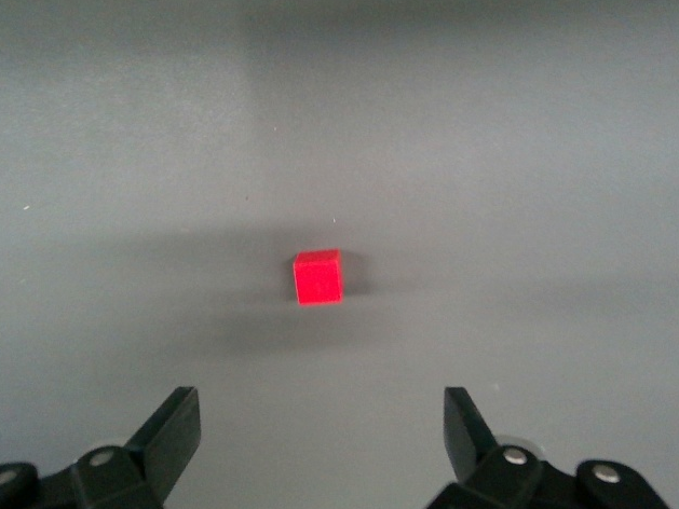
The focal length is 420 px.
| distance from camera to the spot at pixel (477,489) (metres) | 0.087 |
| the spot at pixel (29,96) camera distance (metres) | 0.335 |
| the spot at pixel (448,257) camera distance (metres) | 0.361 |
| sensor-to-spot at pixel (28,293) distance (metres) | 0.382 |
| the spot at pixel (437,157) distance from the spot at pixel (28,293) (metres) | 0.386 |
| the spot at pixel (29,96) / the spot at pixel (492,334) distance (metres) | 0.441 |
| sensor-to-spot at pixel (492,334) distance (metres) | 0.380 |
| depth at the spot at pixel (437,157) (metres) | 0.339 |
